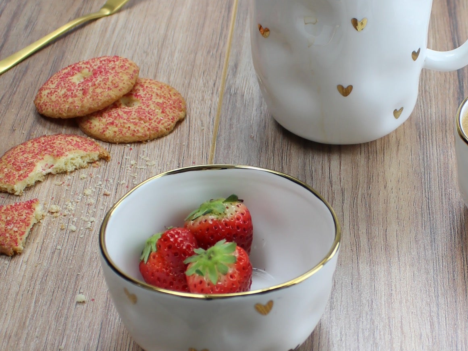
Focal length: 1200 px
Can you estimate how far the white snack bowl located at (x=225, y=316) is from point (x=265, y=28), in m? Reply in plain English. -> The distance of point (x=265, y=28) from the white snack bowl located at (x=225, y=316) is about 0.171m.
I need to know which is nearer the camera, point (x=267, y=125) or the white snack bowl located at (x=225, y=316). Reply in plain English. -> Of the white snack bowl located at (x=225, y=316) and point (x=267, y=125), the one nearer the lens is the white snack bowl located at (x=225, y=316).
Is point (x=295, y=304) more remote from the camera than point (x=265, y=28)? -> no
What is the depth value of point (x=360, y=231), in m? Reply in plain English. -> From where the picture was taken, point (x=360, y=231) is about 0.604m away.
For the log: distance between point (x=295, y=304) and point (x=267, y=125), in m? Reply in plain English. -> The direct distance between point (x=295, y=304) and point (x=267, y=125) works out to 0.168m.
